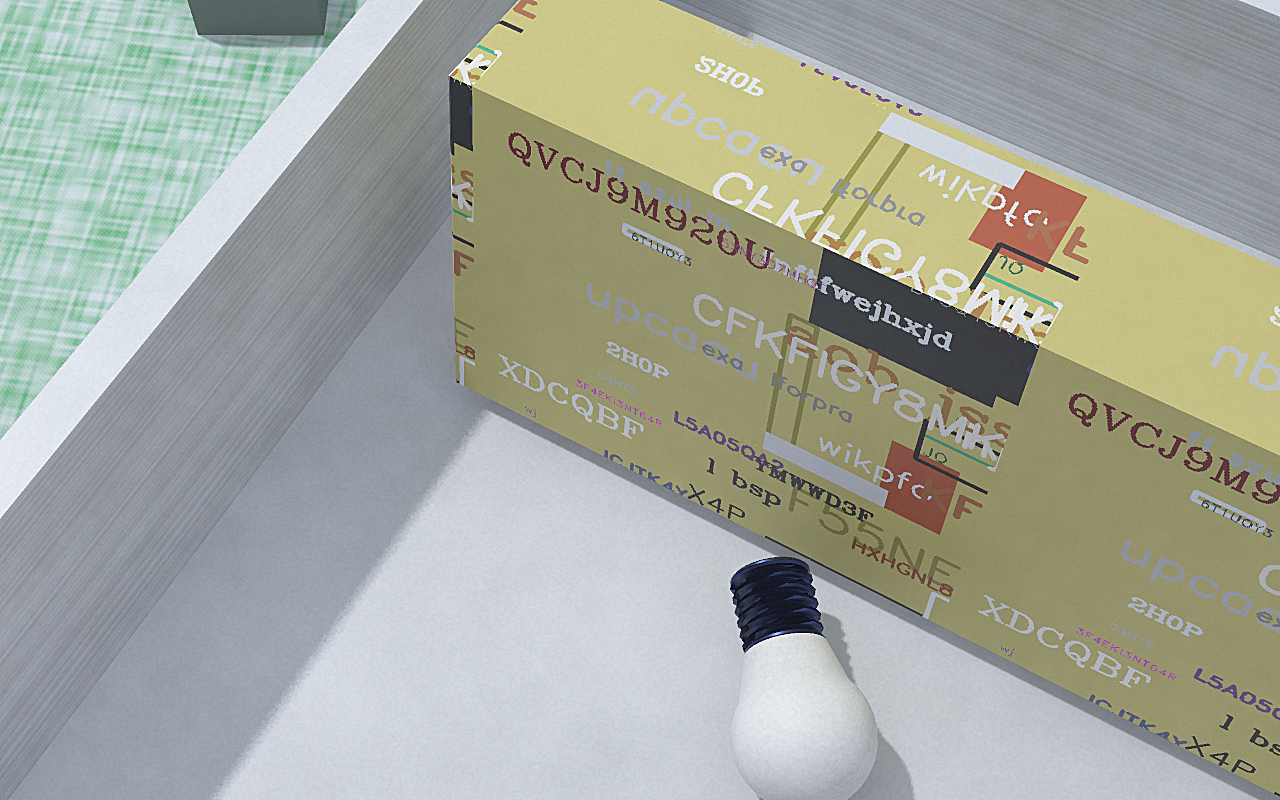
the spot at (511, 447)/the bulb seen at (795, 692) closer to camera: bulb seen at (795, 692)
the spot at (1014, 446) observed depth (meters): 0.353
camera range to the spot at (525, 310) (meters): 0.402
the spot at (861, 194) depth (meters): 0.350
